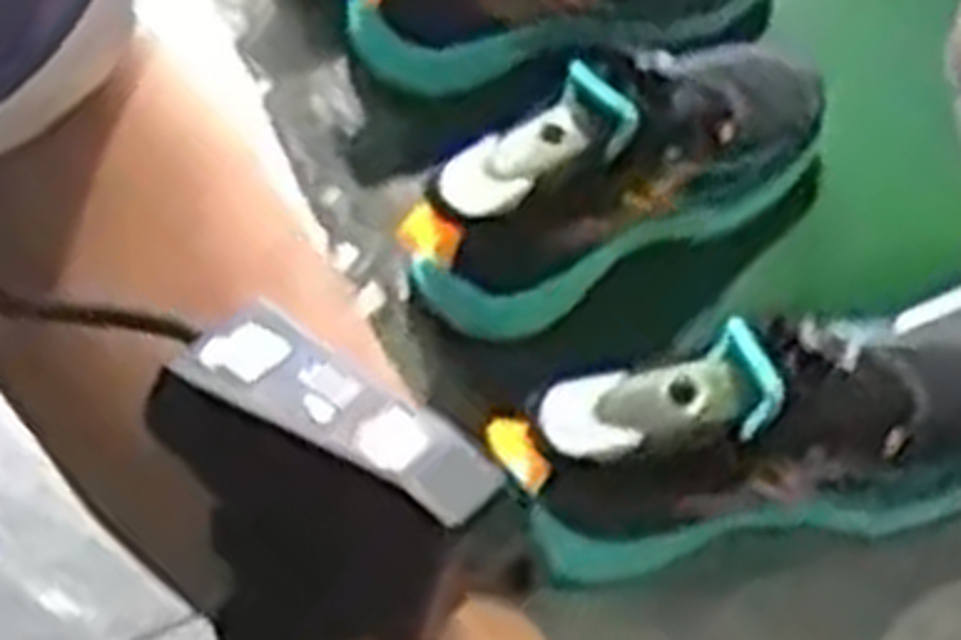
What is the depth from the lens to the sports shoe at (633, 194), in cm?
90.2
